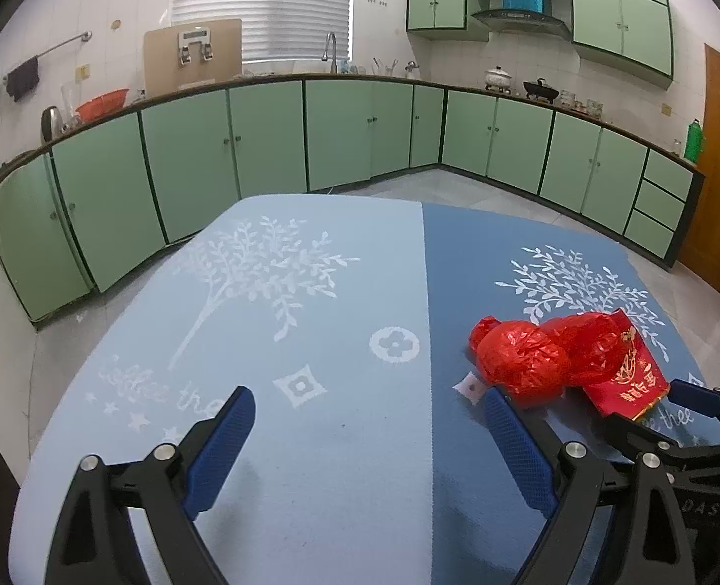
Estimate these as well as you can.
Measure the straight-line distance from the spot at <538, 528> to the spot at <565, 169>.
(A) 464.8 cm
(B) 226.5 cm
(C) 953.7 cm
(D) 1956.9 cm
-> (B) 226.5 cm
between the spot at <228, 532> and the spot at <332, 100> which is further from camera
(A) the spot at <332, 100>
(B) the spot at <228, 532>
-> (A) the spot at <332, 100>
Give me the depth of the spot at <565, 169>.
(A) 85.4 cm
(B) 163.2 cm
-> (B) 163.2 cm
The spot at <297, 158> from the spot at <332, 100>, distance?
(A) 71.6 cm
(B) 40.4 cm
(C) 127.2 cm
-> (B) 40.4 cm
